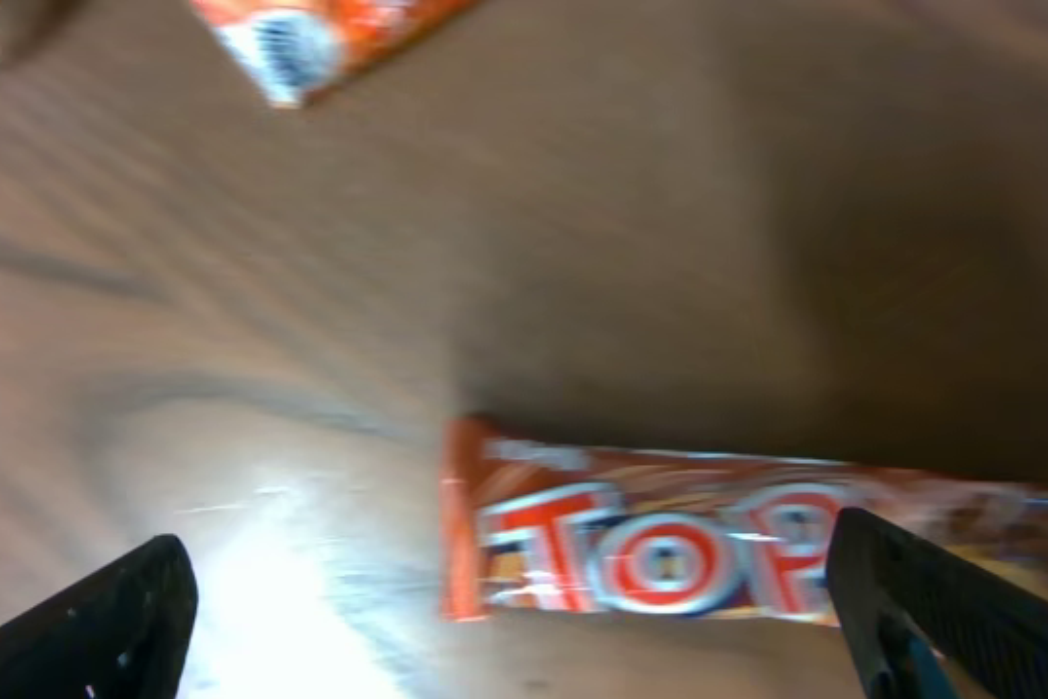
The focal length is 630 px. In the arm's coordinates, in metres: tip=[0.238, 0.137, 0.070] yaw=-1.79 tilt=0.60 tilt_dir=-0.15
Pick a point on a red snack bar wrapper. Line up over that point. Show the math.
Red snack bar wrapper: pixel (589, 528)
Going straight down, the gripper lands at: (508, 530)
Error right in the image: about 0.019 m
Error up in the image: about 0.001 m
Image right, in the arm's axes = (cos(yaw), sin(yaw)) = (cos(-1.79), sin(-1.79)) = (-0.217, -0.976)
Image up, in the arm's axes = (-sin(yaw), cos(yaw)) = (0.976, -0.217)
Move = error right * image right + error up * image up = 0.019 * (-0.217, -0.976) + 0.001 * (0.976, -0.217) = (-0.003, -0.019) m
Target = tip + move = (0.238, 0.137) + (-0.003, -0.019) = (0.235, 0.118) m
Length of the move = sqrt((-0.003)^2 + (-0.019)^2) = 0.019 m
Already lined up (within 0.02 m)? 0.019 < 0.02, so yes
